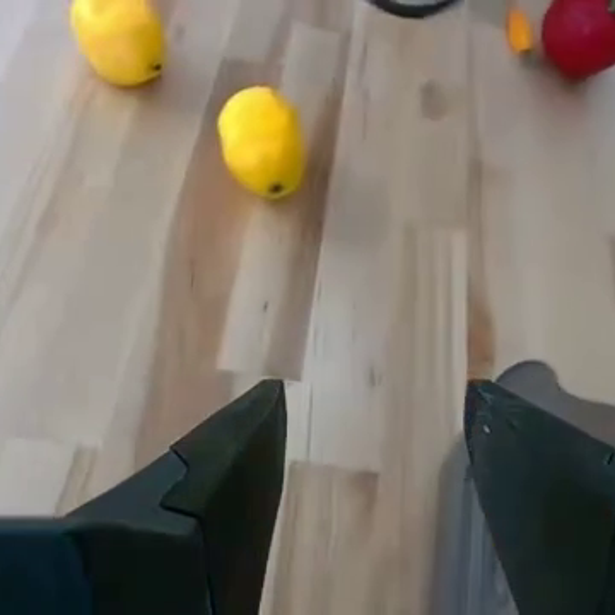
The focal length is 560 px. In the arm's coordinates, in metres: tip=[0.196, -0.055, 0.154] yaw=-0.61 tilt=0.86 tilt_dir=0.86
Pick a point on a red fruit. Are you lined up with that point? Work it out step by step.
Red fruit: at (588, 41)
Going straight down, the gripper lands at: (311, 527)
Error right in the picture ≈ 0.182 m
Error up in the picture ≈ 0.314 m
Picture right, in the arm's axes = (cos(yaw), sin(yaw)) = (cos(-0.61), sin(-0.61)) = (0.820, -0.573)
Picture up, in the arm's axes = (-sin(yaw), cos(yaw)) = (0.573, 0.820)
Move = error right × picture right + error up × picture up = 0.182 × (0.820, -0.573) + 0.314 × (0.573, 0.820) = (0.329, 0.153) m
New position = tip + move = (0.196, -0.055) + (0.329, 0.153) = (0.525, 0.098) m
Length of the move = √(0.329² + 0.153²) = 0.363 m
Lined up (within 0.02 m)? 0.363 ≥ 0.02, so no
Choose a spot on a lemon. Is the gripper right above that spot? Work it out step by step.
Lemon: at (257, 118)
Going straight down, the gripper lands at: (311, 527)
Error right in the picture ≈ -0.038 m
Error up in the picture ≈ 0.201 m
Picture right, in the arm's axes = (cos(yaw), sin(yaw)) = (cos(-0.61), sin(-0.61)) = (0.820, -0.573)
Picture up, in the arm's axes = (-sin(yaw), cos(yaw)) = (0.573, 0.820)
Move = error right × picture right + error up × picture up = -0.038 × (0.820, -0.573) + 0.201 × (0.573, 0.820) = (0.084, 0.187) m
New position = tip + move = (0.196, -0.055) + (0.084, 0.187) = (0.280, 0.132) m
Length of the move = √(0.084² + 0.187²) = 0.205 m
Lined up (within 0.02 m)? 0.205 ≥ 0.02, so no
